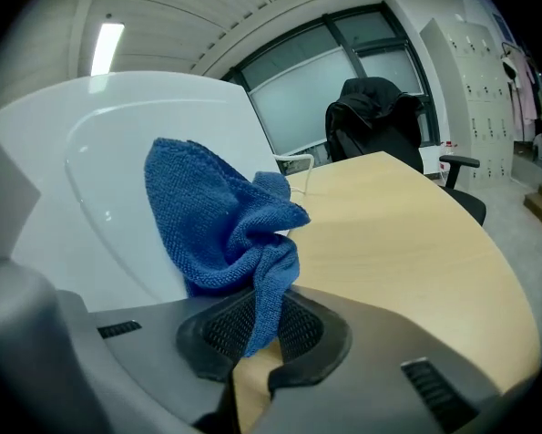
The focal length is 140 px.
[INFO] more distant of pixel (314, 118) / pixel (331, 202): Pixel (314, 118).
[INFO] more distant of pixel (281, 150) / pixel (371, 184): Pixel (281, 150).
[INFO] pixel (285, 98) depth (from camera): 1.82 metres.
